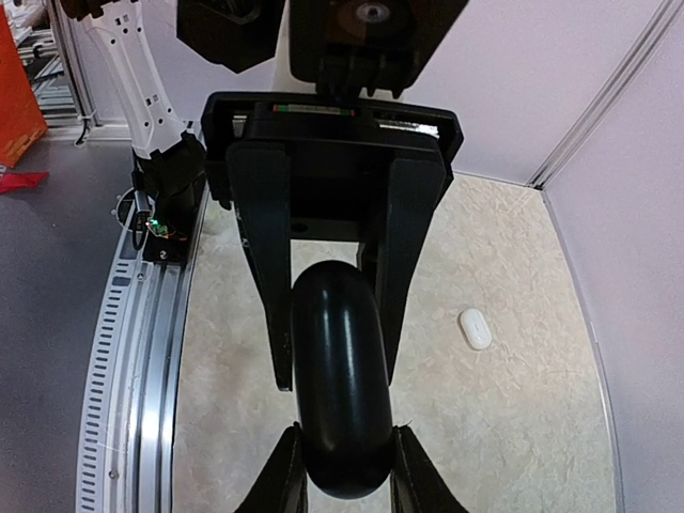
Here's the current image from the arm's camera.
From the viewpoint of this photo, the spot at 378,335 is 9.5 cm away.
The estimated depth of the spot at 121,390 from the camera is 38.4 cm.
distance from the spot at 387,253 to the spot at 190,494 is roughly 41.2 cm
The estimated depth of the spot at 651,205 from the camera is 49.1 cm.
